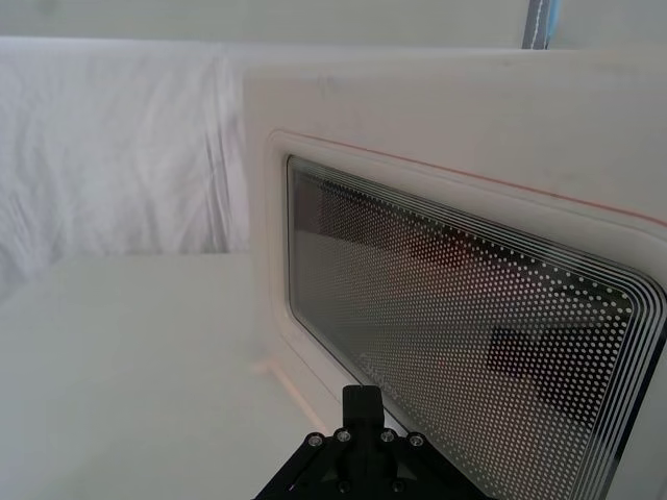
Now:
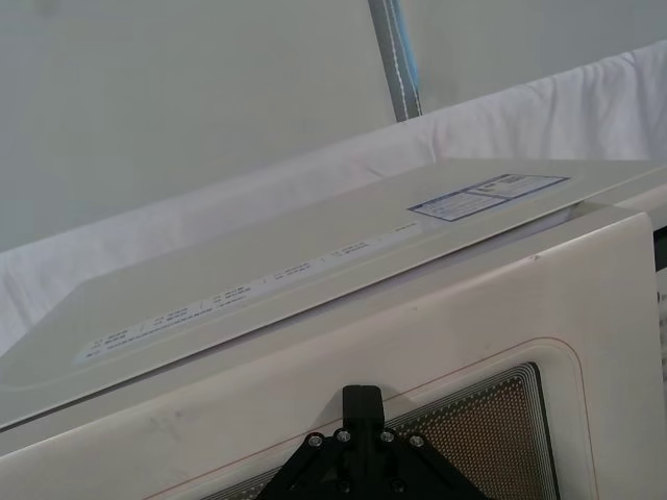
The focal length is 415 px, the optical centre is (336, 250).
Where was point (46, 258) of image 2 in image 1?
[243, 55]
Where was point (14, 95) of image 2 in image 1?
out of view
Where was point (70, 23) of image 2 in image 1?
out of view
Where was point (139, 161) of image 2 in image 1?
[302, 22]
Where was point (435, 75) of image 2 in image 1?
[569, 32]
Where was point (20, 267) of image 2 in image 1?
[224, 54]
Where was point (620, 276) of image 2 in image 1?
out of view
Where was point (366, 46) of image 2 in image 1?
out of view
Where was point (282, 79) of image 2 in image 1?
out of view
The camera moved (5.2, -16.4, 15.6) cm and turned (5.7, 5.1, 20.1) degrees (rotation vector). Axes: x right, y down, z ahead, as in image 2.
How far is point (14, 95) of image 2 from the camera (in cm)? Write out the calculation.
Match in image 1: out of view, so can't triangulate
Depth by eye ≈ 63.0 cm
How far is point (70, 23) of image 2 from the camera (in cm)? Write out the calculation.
Match in image 1: out of view, so can't triangulate
Depth by eye ≈ 62.7 cm
